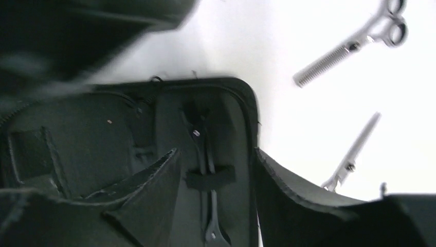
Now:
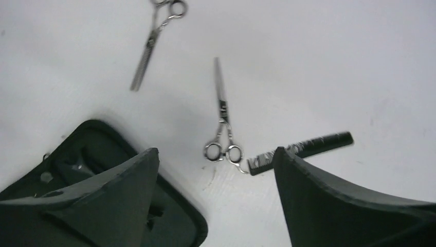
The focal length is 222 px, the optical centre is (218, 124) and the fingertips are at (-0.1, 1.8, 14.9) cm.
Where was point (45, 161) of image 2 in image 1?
[153, 85]
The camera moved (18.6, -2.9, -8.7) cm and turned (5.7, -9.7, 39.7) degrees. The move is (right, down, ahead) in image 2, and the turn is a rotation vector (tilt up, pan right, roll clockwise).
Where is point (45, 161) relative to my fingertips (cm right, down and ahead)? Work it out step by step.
Same point in image 1: (153, 85)
Lens distortion: small
With the camera's turn undone = (153, 85) rotated by (-5.7, 9.7, -39.7) degrees = (187, 143)
Disparity in x = 187 − 45 = 142 px
Pixels from centre = 187 − 218 = -31 px
Depth = (focal length × move right − pixels from centre × move ahead) / disparity = (222 × 18.6 − (-31) × (-8.7)) / 142 = (4129.2 − 269.7) / 142 = 3859.5 / 142 = 27.2 cm
Right of the camera ≈ -21.4 cm
Down from the camera ≈ 4.7 cm
From the fingertips = (right, down, depth) − fingertips = (-21.4, 4.7, 27.2) − (-0.1, 1.8, 14.9) = (-21.3, 2.9, 12.3) cm
Would closing now pinch that exact spot? no
